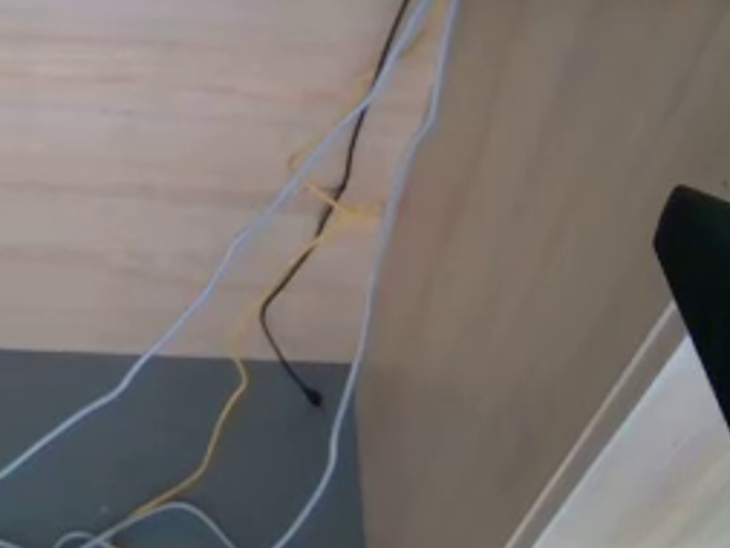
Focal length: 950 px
How much greater is the camera distance to the spot at (440,108) than to the spot at (699,503)?
Options: 0.923 m | 0.563 m | 0.343 m
0.343 m

What's the length of the vector from the spot at (1,194) to the spot at (214,460)?
Options: 0.435 m | 0.759 m
0.435 m

By what amount is the spot at (214,460) deeper than the spot at (1,194)?
Options: 0.493 m | 0.166 m | 0.286 m
0.166 m

Is the spot at (422,451) at a shallower depth than the spot at (324,451)?
Options: Yes | No
Yes

Need depth of the spot at (226,237) from the camera.
Options: 4.404 m | 2.243 m | 1.143 m | 8.646 m
1.143 m

How far is the spot at (699,503) to the spot at (422,451)?
Options: 0.386 m | 0.188 m
0.386 m

